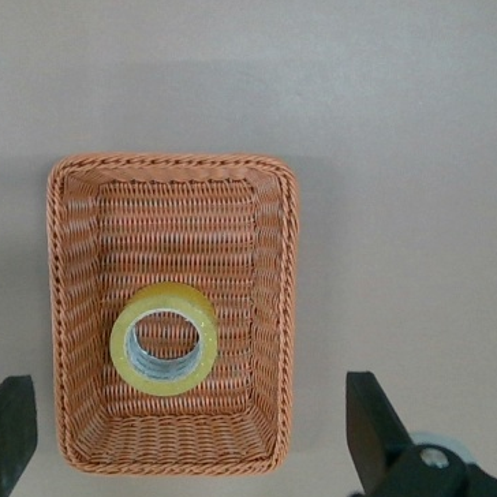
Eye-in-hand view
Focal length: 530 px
- On a crowded shelf, which would be harder to squeeze into a gap, the tape or the basket at pixel (202,221)?
= the basket
- After a pan to centre the tape that goes twice as far as needed, on which side of centre does the tape end up, right or left?
= right
- When carrying the tape past obstacles, does the arm need less clearance than with the basket at pixel (202,221)?
= yes
